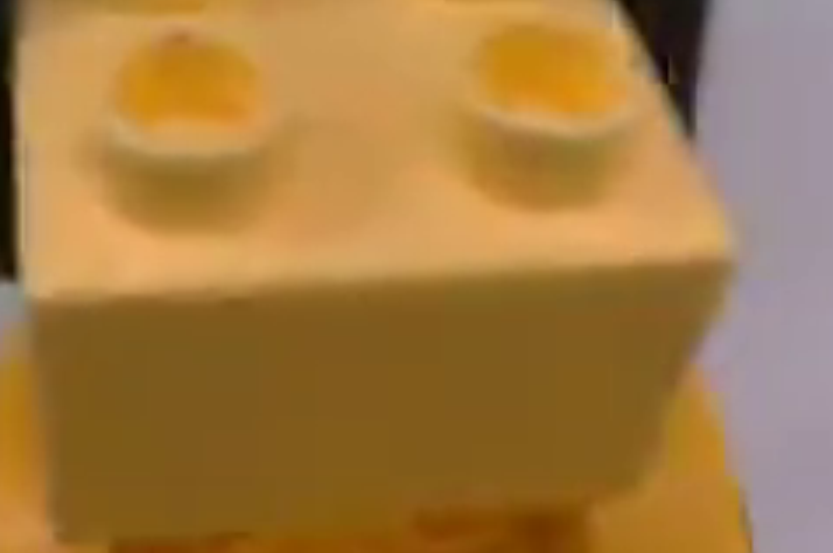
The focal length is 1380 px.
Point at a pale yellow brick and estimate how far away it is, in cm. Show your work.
Pixel: (344, 187)
Edges: (14, 202), (699, 162)
Size in pixels = sqrt((699 - 14)^2 + (202 - 162)^2) = 686 px
Real size ≈ 3.2 cm
Distance from the camera = focal length * real size / size in pixels = 1380 * 3.2 / 686 = 6.4 cm
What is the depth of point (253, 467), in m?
0.069
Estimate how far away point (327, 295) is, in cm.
6.1
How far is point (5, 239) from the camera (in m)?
0.075
